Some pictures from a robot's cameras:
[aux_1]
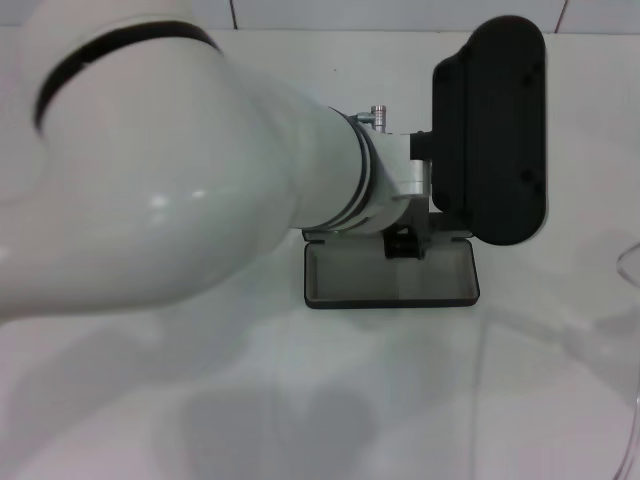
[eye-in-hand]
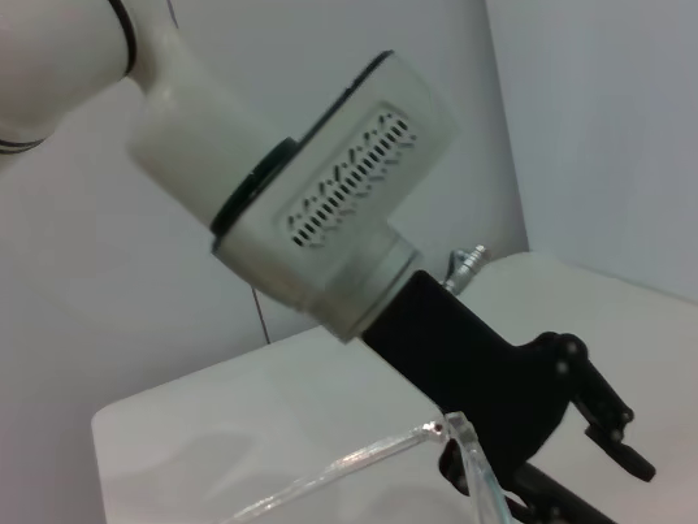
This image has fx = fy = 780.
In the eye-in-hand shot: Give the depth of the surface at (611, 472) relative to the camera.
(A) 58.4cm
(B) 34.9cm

(A) 58.4cm

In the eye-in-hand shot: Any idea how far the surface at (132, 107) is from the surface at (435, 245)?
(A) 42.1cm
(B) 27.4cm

(A) 42.1cm

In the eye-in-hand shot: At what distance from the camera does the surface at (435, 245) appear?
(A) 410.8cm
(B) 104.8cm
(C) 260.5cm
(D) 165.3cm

(B) 104.8cm

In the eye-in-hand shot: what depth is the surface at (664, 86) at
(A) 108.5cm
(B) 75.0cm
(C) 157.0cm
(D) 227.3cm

(B) 75.0cm

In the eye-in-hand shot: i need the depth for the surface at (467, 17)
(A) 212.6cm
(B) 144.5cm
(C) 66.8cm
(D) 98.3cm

(D) 98.3cm

